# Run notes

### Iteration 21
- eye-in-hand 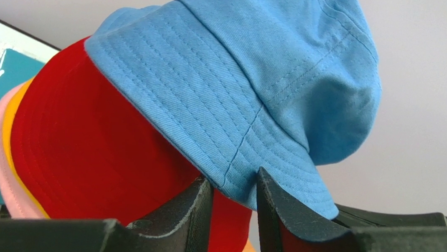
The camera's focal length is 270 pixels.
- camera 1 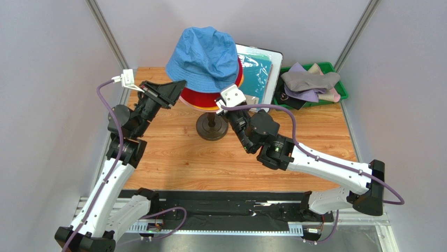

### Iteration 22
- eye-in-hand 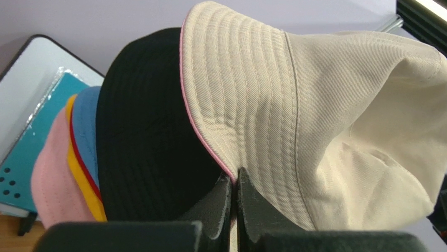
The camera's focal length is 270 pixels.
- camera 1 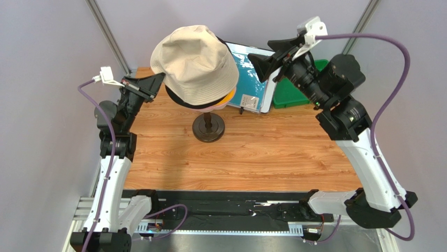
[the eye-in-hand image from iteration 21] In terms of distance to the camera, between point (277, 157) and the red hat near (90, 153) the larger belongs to the red hat near (90, 153).
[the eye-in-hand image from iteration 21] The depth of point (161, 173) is 17.3 centimetres.
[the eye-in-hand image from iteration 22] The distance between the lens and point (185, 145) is 16.5 centimetres.
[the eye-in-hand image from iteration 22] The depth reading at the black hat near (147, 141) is 17.1 centimetres.
